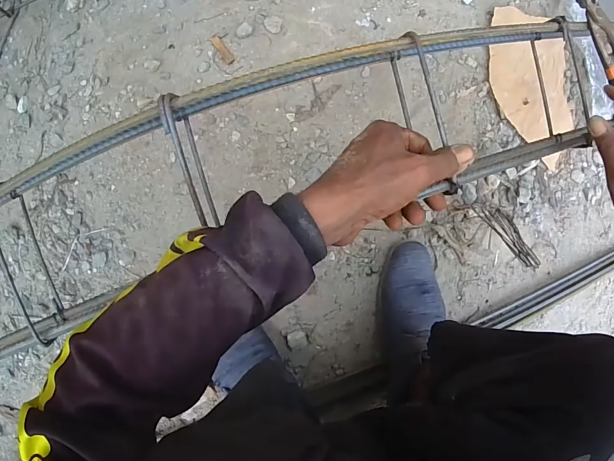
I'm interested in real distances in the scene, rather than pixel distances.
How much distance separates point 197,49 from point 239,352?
1.384 feet

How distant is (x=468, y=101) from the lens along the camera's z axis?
0.58 m

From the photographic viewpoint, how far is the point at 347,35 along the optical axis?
53.1 centimetres

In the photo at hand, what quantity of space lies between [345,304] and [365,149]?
356 mm

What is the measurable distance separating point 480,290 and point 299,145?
38.2 cm

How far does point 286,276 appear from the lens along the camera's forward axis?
0.24 metres

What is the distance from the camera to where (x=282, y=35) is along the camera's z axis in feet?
1.73

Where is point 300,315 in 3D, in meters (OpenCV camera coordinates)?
(-0.012, 0.122, 0.570)

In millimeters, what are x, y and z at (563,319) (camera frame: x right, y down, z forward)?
(498, 185, 648)

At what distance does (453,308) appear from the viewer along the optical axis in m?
0.61

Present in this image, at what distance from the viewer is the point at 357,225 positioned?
0.888ft

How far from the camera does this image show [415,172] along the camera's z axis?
0.26 m

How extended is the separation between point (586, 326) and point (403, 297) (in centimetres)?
46.7

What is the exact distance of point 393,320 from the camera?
54.5cm

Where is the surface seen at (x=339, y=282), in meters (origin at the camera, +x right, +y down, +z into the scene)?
(0.047, 0.076, 0.579)

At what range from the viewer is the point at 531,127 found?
595 millimetres
